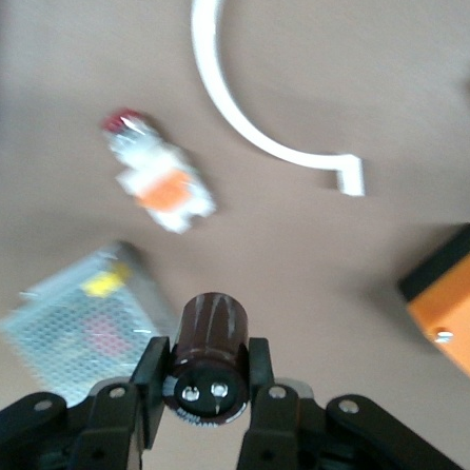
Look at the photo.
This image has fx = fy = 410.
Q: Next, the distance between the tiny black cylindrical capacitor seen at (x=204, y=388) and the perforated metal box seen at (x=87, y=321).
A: 175mm.
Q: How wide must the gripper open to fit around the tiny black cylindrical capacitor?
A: 26mm.
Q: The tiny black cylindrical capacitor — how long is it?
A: 51mm.
